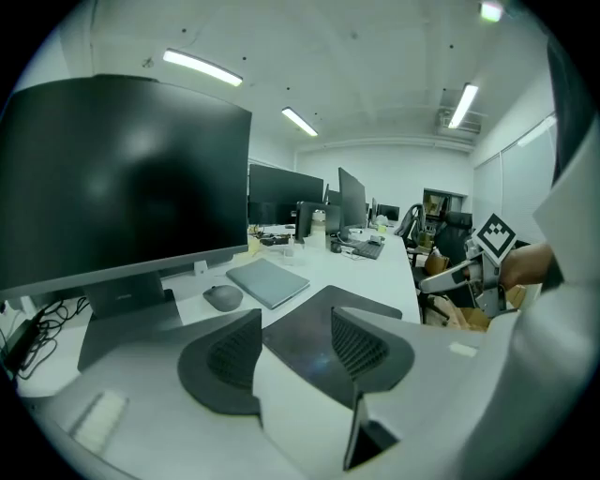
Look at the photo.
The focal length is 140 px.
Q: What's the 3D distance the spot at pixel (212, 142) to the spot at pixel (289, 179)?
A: 0.764 m
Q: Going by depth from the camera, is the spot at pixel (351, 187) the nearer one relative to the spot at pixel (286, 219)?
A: Yes
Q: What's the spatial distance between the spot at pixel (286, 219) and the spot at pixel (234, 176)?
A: 0.705 m
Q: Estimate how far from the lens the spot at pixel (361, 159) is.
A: 3.388 m
